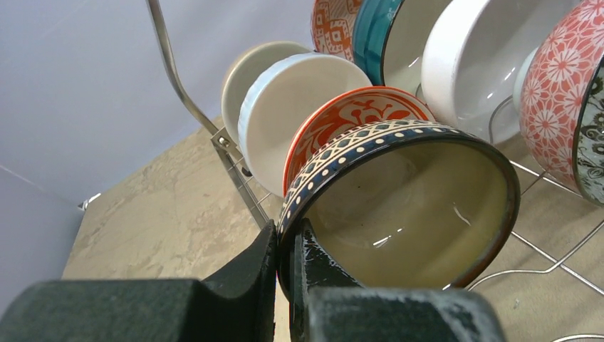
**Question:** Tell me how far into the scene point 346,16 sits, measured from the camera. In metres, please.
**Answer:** 0.341 metres

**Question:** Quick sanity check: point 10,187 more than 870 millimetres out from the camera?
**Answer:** no

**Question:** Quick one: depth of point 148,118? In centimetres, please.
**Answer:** 55.1 centimetres

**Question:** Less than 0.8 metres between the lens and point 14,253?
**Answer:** yes

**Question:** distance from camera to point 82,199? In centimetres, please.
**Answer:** 61.7 centimetres

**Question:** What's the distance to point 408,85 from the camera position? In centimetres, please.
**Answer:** 23.3 centimetres

